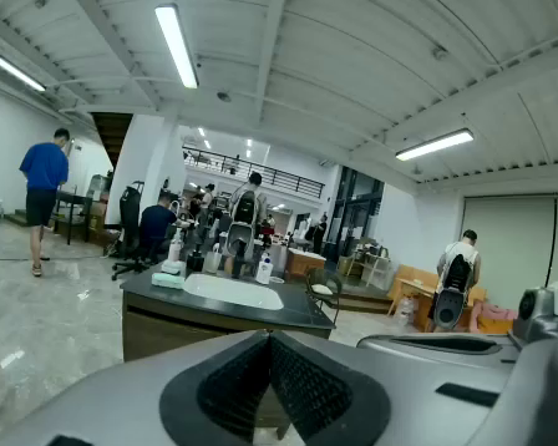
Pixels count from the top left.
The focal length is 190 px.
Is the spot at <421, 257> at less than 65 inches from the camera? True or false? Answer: false
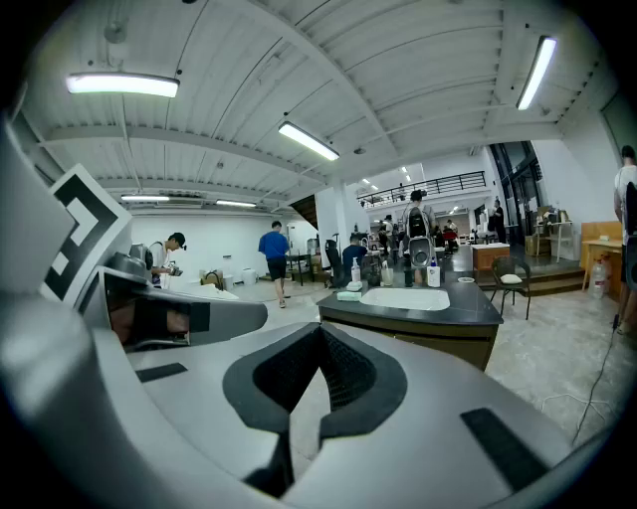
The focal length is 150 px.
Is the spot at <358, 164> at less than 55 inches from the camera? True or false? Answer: false
